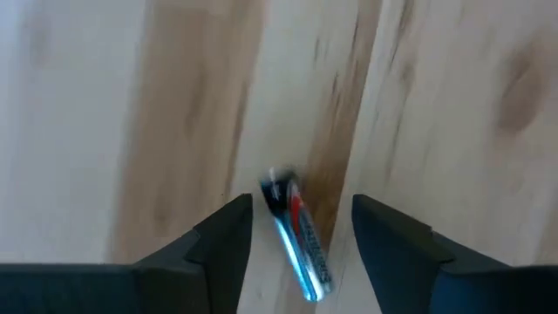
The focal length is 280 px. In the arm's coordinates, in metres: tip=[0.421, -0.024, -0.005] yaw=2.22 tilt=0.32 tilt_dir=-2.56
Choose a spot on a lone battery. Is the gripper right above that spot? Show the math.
Lone battery: at (296, 249)
Going straight down, the gripper lands at: (306, 209)
Gap right in the picture ≈ -0.005 m
Gap up in the picture ≈ -0.013 m
Picture right, in the arm's axes = (cos(yaw), sin(yaw)) = (cos(2.22), sin(2.22)) = (-0.605, 0.797)
Picture up, in the arm's axes = (-sin(yaw), cos(yaw)) = (-0.797, -0.605)
Move = gap right × picture right + gap up × picture up = -0.005 × (-0.605, 0.797) + (-0.013) × (-0.797, -0.605) = (0.013, 0.004) m
New position = tip + move = (0.421, -0.024) + (0.013, 0.004) = (0.434, -0.020) m
Length of the move = √(0.013² + 0.004²) = 0.014 m
Lined up (within 0.02 m)? 0.014 < 0.02, so yes
